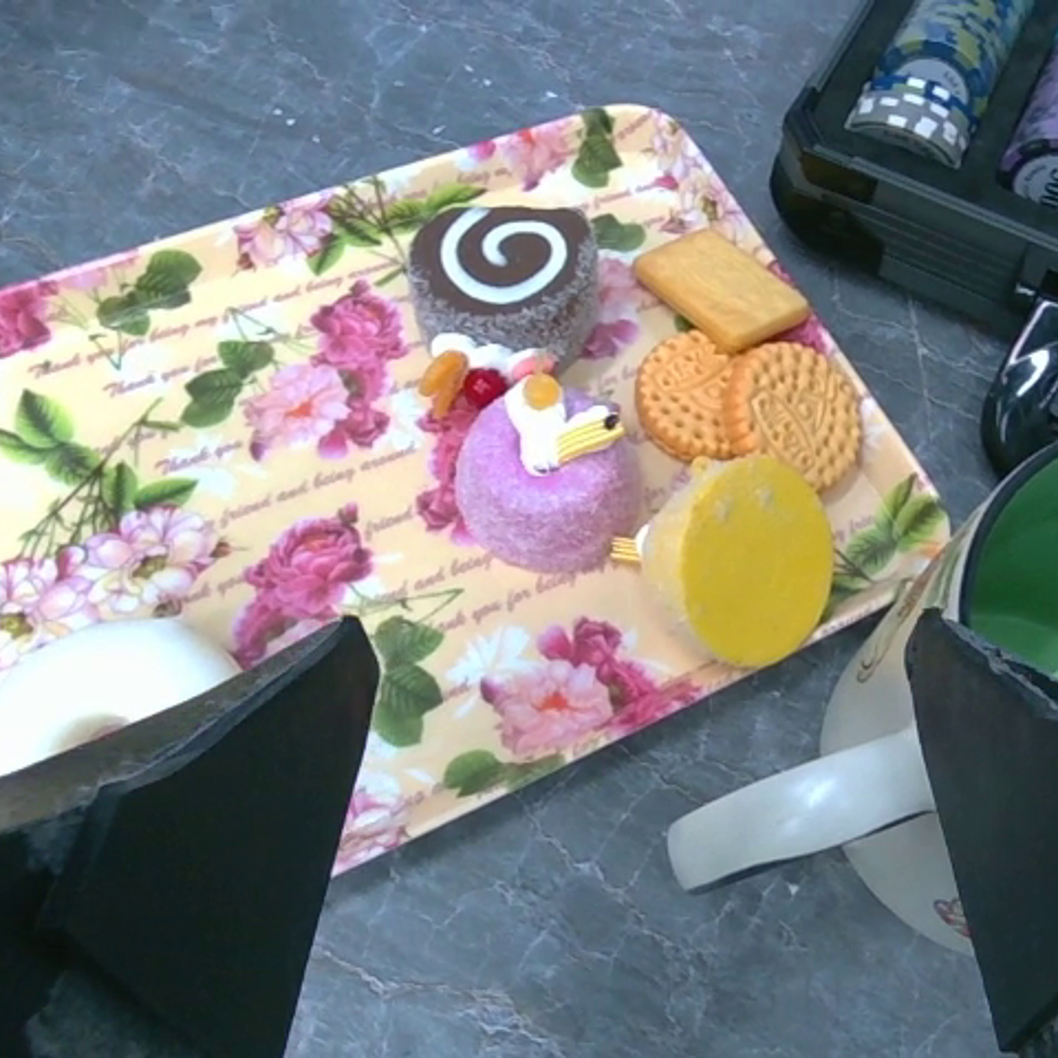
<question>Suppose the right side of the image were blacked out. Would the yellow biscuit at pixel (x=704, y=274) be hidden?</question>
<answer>yes</answer>
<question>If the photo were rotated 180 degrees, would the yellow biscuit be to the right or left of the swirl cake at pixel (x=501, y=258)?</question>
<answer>left</answer>
